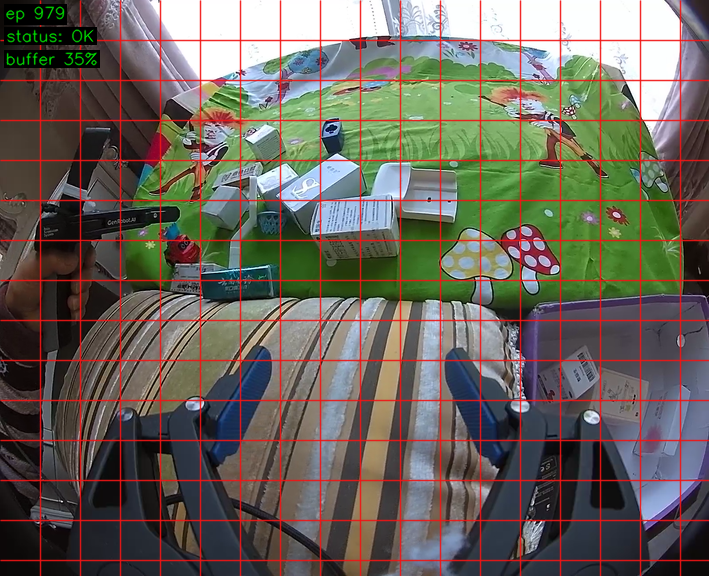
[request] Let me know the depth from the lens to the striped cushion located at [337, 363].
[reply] The camera sees the striped cushion located at [337, 363] at a depth of 14.3 cm.
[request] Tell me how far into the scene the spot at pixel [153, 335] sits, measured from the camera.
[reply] The range from the camera to the spot at pixel [153, 335] is 18.1 cm.
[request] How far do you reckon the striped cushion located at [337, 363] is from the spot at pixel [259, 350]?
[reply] The segment joining the striped cushion located at [337, 363] and the spot at pixel [259, 350] has a length of 5.0 cm.
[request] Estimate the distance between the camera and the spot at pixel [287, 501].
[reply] The camera's distance to the spot at pixel [287, 501] comes out to 8.4 cm.
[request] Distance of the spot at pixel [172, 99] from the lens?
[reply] Measured from the camera, the spot at pixel [172, 99] is 37.5 cm away.
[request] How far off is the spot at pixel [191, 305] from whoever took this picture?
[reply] In this image, the depth of the spot at pixel [191, 305] is roughly 21.8 cm.
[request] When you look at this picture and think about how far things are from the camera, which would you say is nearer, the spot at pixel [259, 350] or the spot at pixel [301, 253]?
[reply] Of the spot at pixel [259, 350] and the spot at pixel [301, 253], the lower depth value goes to the spot at pixel [259, 350].
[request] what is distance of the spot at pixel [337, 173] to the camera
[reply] From the viewpoint of this photo, the spot at pixel [337, 173] is 26.1 cm away.
